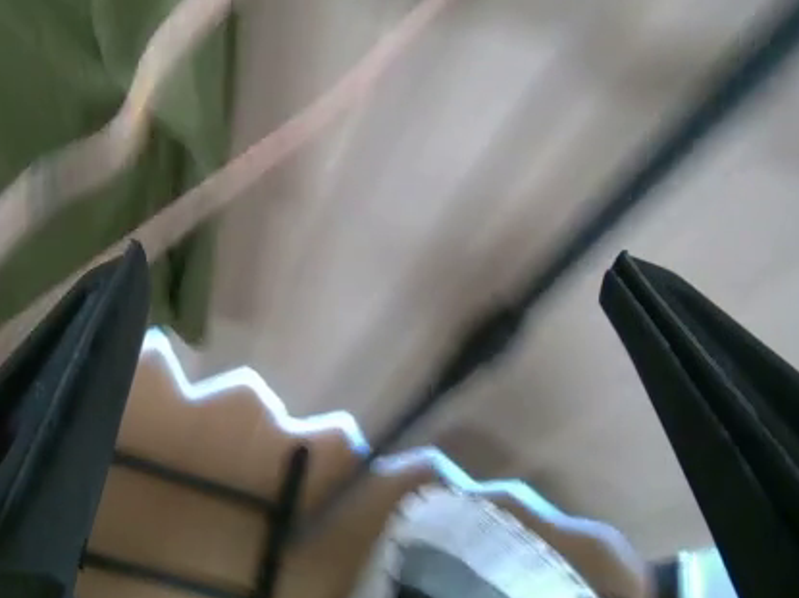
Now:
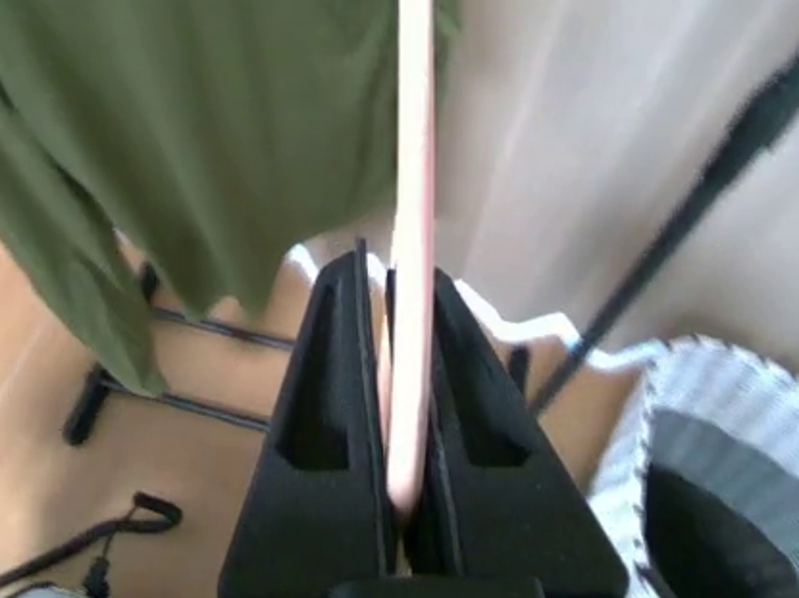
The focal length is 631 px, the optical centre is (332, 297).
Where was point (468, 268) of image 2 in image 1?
[255, 354]
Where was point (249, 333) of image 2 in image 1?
hidden
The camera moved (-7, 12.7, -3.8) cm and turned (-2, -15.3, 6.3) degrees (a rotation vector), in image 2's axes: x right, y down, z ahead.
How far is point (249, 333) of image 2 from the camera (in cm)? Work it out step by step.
In image 1: hidden, so can't triangulate
Depth by eye ~ 115.7 cm
